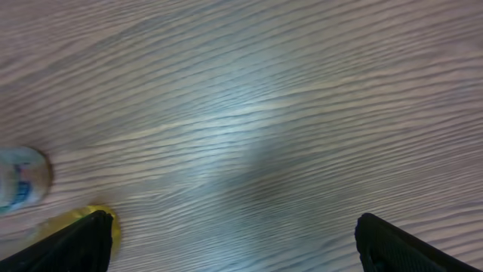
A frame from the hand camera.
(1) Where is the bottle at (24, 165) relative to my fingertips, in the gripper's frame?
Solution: left: 0.213 m / down: 0.056 m / forward: 0.132 m
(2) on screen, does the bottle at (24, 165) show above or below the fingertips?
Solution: above
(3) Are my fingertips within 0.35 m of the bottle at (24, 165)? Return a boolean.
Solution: true
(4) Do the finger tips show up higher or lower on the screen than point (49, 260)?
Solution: higher
